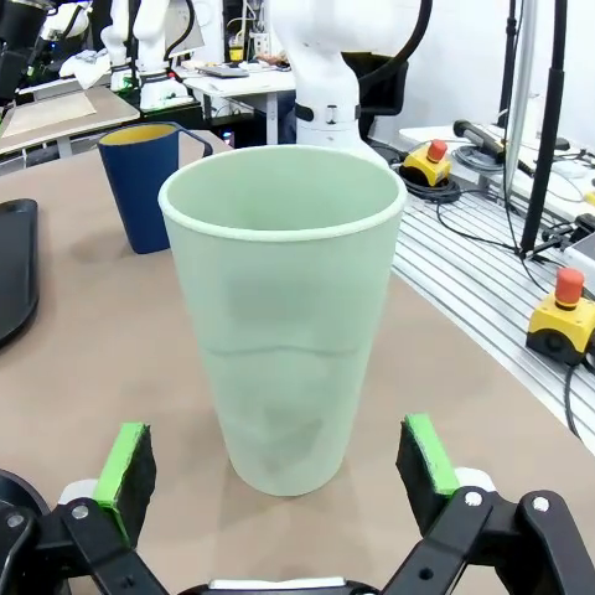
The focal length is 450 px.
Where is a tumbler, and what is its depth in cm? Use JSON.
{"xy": [284, 311], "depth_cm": 13.8}
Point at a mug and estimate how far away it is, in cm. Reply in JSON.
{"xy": [148, 180], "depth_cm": 38.6}
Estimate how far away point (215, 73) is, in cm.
200.2
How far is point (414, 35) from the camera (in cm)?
64.2
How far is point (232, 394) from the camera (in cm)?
17.5
